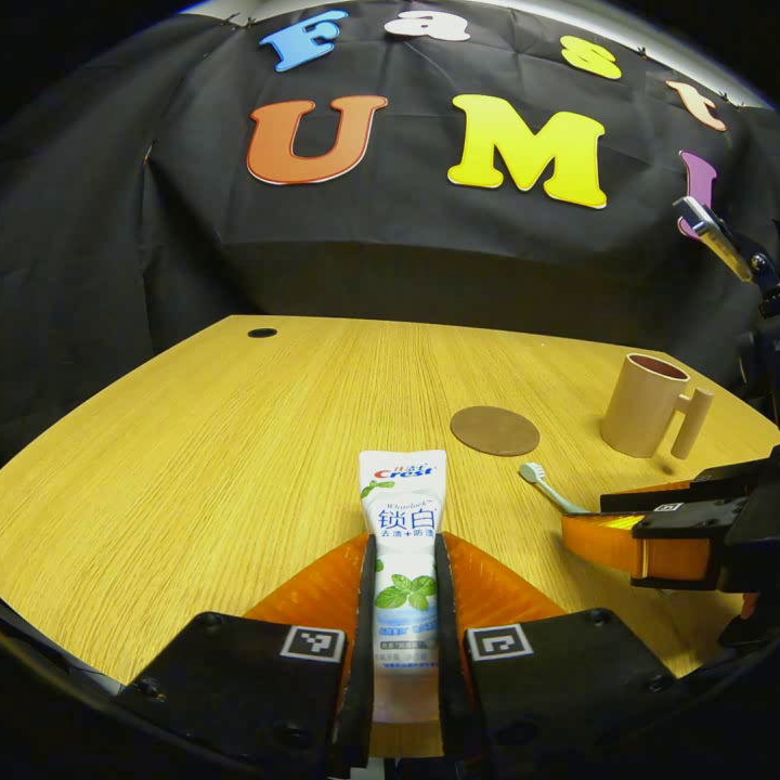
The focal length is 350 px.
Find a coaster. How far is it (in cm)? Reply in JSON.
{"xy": [494, 430], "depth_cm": 34.5}
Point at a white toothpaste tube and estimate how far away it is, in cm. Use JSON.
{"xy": [402, 542], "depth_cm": 13.6}
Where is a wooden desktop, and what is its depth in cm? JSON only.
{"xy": [206, 454], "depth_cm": 27.0}
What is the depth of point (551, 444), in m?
0.329
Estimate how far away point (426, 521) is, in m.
0.146
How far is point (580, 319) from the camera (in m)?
0.687
